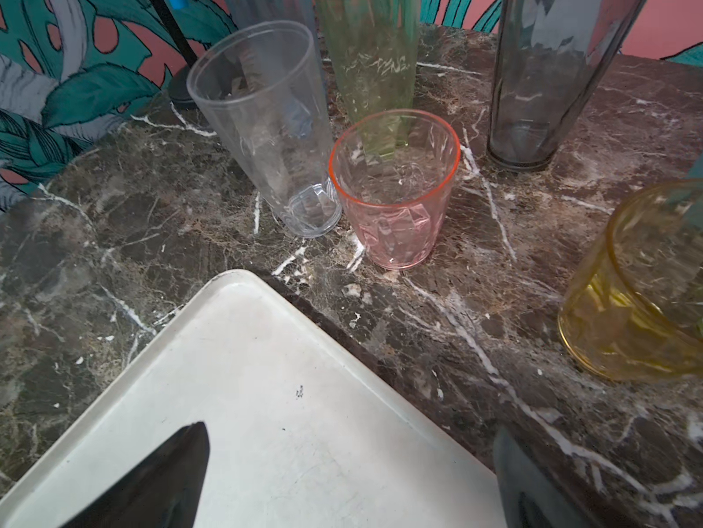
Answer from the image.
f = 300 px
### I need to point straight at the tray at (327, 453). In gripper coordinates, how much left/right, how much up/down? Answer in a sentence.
In the gripper frame, pointing the fingers straight at the tray at (327, 453) calls for a shift of 0.5 inches left and 4.1 inches down.

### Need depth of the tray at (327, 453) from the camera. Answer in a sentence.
The tray at (327, 453) lies at roughly 7.8 inches from the camera.

